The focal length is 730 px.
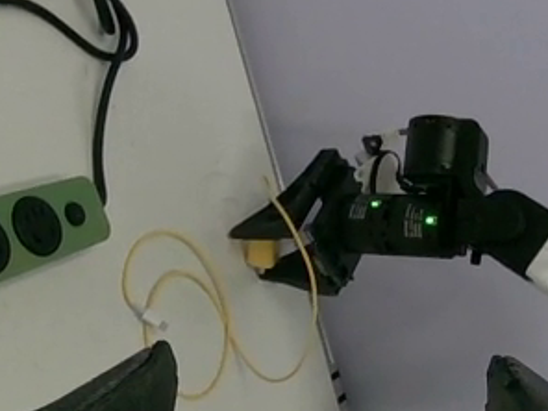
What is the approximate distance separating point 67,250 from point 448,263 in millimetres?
508

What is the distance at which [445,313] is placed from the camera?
850 millimetres

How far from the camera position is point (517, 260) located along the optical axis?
0.56m

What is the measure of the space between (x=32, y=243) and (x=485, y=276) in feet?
1.81

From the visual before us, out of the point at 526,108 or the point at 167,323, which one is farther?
the point at 526,108

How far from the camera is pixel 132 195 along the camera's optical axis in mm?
591

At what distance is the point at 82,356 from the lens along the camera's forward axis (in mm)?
488

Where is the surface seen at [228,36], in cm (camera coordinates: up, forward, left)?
(18.7, 84.4, 4.8)

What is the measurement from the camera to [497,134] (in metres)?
0.82

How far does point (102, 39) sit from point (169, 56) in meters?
0.10

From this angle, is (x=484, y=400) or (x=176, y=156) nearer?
(x=176, y=156)

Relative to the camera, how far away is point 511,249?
56.7 centimetres

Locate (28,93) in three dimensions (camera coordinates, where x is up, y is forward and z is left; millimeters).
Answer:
(74, 523, 165)

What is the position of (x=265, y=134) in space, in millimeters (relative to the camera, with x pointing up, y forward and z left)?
(83, 883, 8)

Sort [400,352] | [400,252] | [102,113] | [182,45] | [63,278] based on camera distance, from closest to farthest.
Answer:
[63,278]
[102,113]
[400,252]
[182,45]
[400,352]

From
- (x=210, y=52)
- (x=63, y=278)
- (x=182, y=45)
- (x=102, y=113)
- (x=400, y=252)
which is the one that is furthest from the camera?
(x=210, y=52)

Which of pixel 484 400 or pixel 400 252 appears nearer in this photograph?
pixel 400 252

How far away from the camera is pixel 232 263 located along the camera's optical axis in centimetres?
69.9

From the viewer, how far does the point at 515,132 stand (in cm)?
80.8

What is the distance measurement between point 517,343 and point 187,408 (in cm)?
43.0

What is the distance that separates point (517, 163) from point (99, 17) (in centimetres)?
46.7

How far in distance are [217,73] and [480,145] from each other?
1.001ft

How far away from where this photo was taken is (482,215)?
576 millimetres
